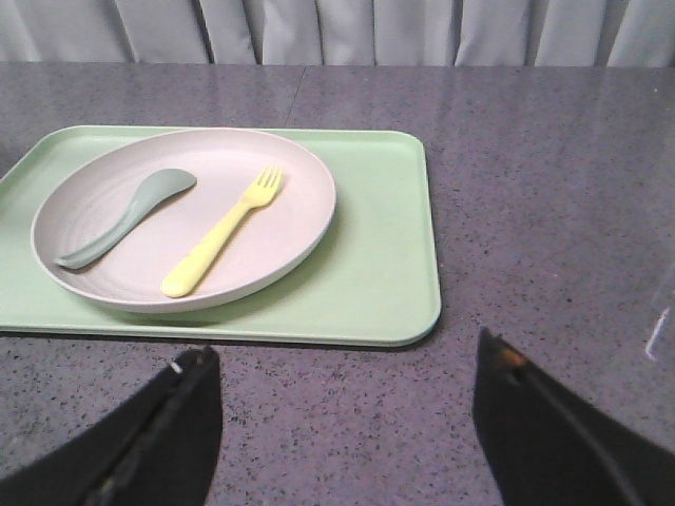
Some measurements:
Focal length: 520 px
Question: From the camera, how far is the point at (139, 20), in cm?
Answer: About 67.1 centimetres.

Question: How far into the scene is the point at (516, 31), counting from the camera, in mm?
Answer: About 638 millimetres.

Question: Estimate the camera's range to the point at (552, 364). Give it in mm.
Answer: About 314 millimetres.

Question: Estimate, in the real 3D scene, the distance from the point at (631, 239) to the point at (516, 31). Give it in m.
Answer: About 0.350 metres.

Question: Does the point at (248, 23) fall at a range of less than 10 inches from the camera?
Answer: No.

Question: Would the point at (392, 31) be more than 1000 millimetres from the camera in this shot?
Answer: No.

